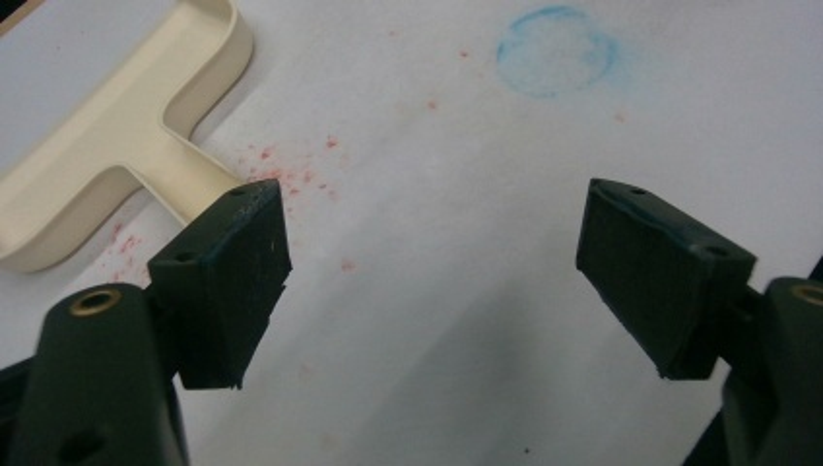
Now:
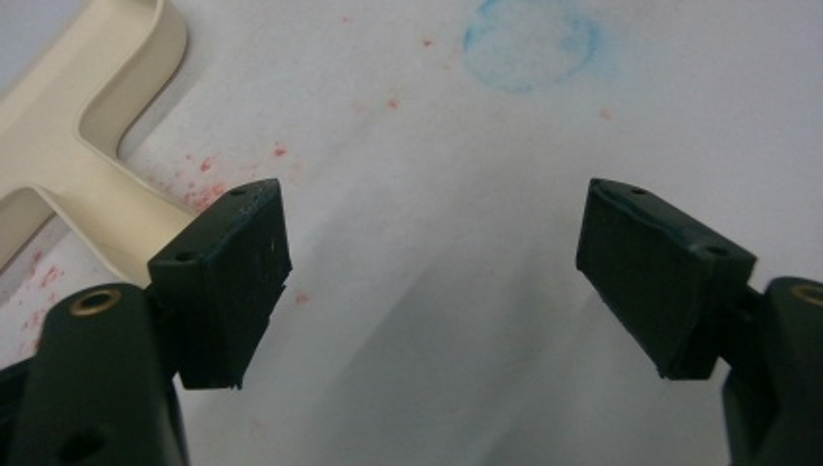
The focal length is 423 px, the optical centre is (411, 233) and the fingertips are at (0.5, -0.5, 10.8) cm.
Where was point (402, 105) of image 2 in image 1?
[441, 107]
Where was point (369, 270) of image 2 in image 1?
[407, 244]
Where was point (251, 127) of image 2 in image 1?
[306, 122]
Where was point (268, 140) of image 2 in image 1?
[321, 134]
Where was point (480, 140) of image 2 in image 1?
[508, 137]
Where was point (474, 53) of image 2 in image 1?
[505, 64]
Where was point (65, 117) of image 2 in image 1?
[150, 109]
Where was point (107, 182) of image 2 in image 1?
[185, 163]
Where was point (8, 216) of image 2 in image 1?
[100, 190]
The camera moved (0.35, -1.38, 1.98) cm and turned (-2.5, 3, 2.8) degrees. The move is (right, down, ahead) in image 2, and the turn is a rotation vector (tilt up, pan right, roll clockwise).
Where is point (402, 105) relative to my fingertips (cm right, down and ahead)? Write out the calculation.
Same point in image 1: (441, 107)
Lens distortion: small
Without the rotation = (441, 107) rotated by (2.5, -3, -2.8) degrees = (412, 86)
Parallax in y = 86 - 105 = -19 px
Pixels from centre = 86 - 233 = -147 px
Depth = (focal length × move down - pixels from centre × move ahead) / parallax = (423 × (-1.38) - (-147) × 1.98) / (-19) = (-583.74 - (-291.06)) / (-19) = -292.68 / (-19) = 15.4 cm
Right of the camera = (x - centre x) × depth / focal length = (402 - 411) × 15.4 / 423 = -0.3 cm
Down from the camera = (y - centre y) × depth / focal length = (105 - 233) × 15.4 / 423 = -4.7 cm
Offset = (right, down, depth) - fingertips = (-0.3, -4.7, 15.4) - (0.5, -0.5, 10.8) = (-0.8, -4.2, 4.6) cm
Between the fingers? no
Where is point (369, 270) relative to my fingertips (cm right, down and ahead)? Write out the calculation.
Same point in image 1: (407, 244)
Lens distortion: small
Without the rotation = (407, 244) rotated by (2.5, -3, -2.8) degrees = (385, 226)
Parallax in y = 226 - 270 = -44 px
Pixels from centre = 226 - 233 = -7 px
Depth = (focal length × move down - pixels from centre × move ahead) / parallax = (423 × (-1.38) - (-7) × 1.98) / (-44) = (-583.74 - (-13.86)) / (-44) = -569.88 / (-44) = 13.0 cm
Right of the camera = (x - centre x) × depth / focal length = (369 - 411) × 13.0 / 423 = -1.3 cm
Down from the camera = (y - centre y) × depth / focal length = (270 - 233) × 13.0 / 423 = 1.1 cm
Offset = (right, down, depth) - fingertips = (-1.3, 1.1, 13.0) - (0.5, -0.5, 10.8) = (-1.8, 1.6, 2.2) cm
Between the fingers? no
